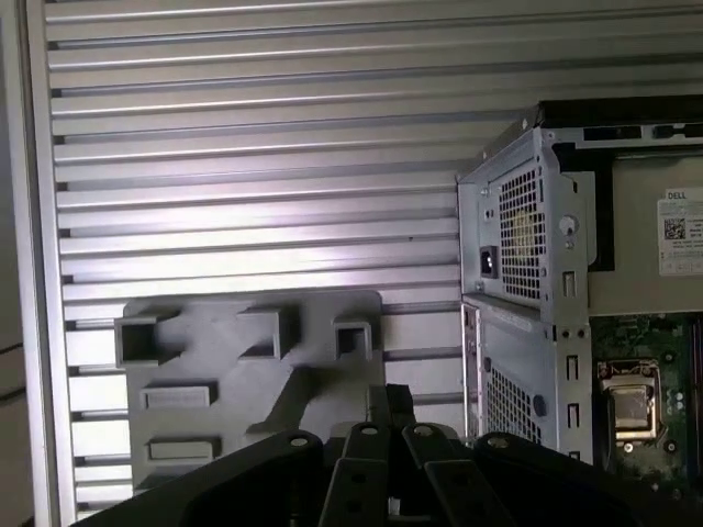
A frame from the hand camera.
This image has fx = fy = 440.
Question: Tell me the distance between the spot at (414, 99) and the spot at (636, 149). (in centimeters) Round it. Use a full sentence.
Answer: A string stretched from the spot at (414, 99) to the spot at (636, 149) would measure 20 centimeters.

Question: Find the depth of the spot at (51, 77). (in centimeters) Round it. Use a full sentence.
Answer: The spot at (51, 77) is at a depth of 37 centimeters.

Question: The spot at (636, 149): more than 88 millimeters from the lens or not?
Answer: Yes.

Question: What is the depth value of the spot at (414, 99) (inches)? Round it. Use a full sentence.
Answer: The spot at (414, 99) appears at a camera distance of 14 inches.

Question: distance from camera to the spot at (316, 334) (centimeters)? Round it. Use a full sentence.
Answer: From where the picture was taken, the spot at (316, 334) is about 36 centimeters away.

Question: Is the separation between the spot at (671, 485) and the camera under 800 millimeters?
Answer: Yes.

